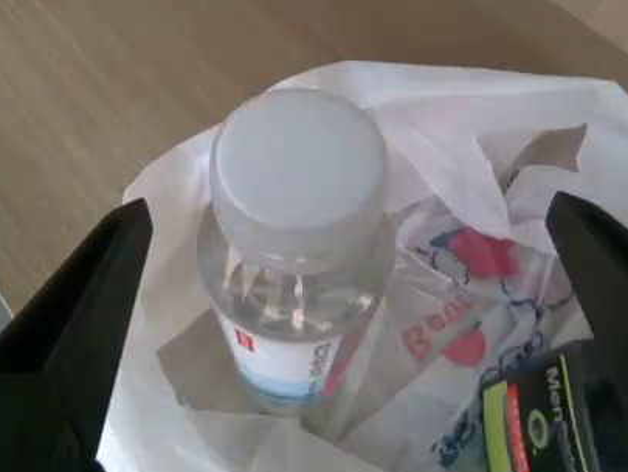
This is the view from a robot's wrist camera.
1. Using depth, how far is the spot at (x=554, y=28) from the bag @ (x=617, y=131)? Measure in cm.
22.6
2. Estimate depth: the bag @ (x=617, y=131). Measure in cm.
24.1
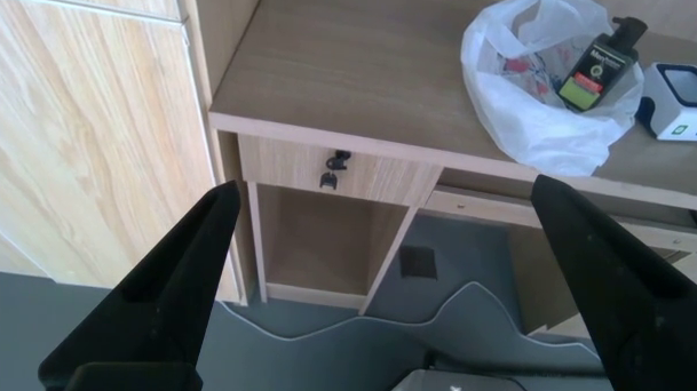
3. Using depth, how far is the key @ (x=329, y=177) from the spot at (x=177, y=132)? Measure in cm.
21.4
4. Estimate depth: the spot at (x=177, y=132). Measure in cm.
50.7
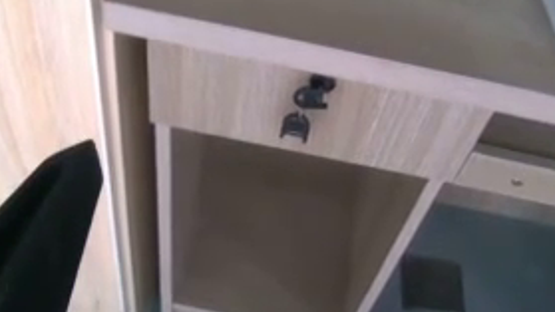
5. Using depth, how far is the spot at (x=187, y=2) from the spot at (x=357, y=62)? Measure in cm.
14.0
6. Estimate depth: the spot at (x=357, y=62). Measure in cm.
51.6
